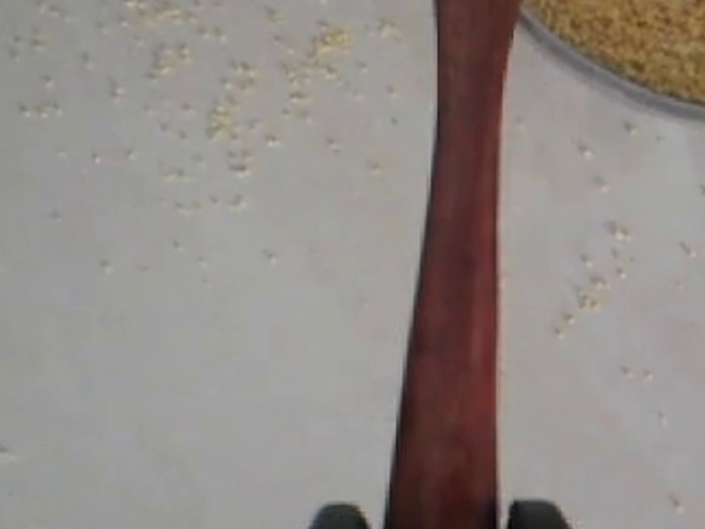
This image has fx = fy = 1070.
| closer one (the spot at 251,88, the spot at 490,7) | the spot at 490,7 |
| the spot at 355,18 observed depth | 26.1 centimetres |
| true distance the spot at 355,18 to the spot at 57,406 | 12.2 centimetres |
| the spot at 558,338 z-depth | 25.5 centimetres |
